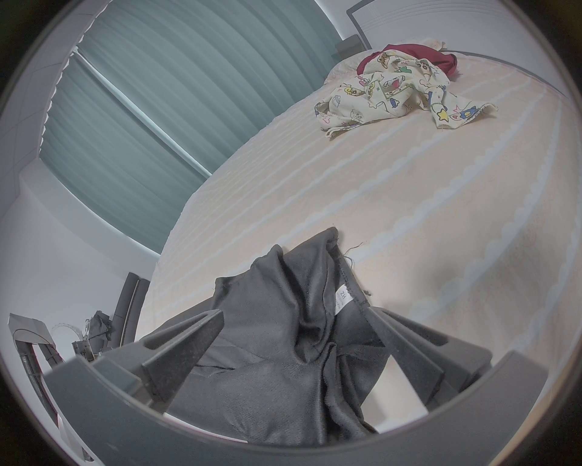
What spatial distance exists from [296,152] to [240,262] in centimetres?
30.8

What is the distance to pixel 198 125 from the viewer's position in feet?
3.625

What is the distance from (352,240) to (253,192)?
0.309 meters

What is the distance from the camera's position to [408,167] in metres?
0.167

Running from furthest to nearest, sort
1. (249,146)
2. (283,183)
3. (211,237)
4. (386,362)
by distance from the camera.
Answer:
(249,146) → (211,237) → (283,183) → (386,362)

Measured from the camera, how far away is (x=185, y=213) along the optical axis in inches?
39.29

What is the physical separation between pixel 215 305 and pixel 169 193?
1.856m

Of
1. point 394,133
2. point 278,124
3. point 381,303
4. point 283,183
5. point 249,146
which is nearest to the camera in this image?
point 381,303

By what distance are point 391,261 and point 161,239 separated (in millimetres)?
2626

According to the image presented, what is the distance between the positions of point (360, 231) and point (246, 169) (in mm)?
553

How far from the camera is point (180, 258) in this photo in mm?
512

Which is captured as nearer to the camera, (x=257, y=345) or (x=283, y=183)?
(x=257, y=345)

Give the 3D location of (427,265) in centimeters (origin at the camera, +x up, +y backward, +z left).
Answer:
(-2.8, -10.9, -12.0)

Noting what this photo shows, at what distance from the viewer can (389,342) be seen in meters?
0.061

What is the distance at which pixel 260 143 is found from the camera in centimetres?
72.0

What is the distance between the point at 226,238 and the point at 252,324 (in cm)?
24.2

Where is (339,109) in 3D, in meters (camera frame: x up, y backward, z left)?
(0.285, -0.295, -0.111)

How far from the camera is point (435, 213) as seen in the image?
123 millimetres

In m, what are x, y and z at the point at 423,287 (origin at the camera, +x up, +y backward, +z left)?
(-0.045, -0.103, -0.111)

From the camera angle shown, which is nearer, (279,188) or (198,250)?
(279,188)

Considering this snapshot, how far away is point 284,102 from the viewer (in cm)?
114.9

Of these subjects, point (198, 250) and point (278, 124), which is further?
point (278, 124)

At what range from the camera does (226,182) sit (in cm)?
66.5
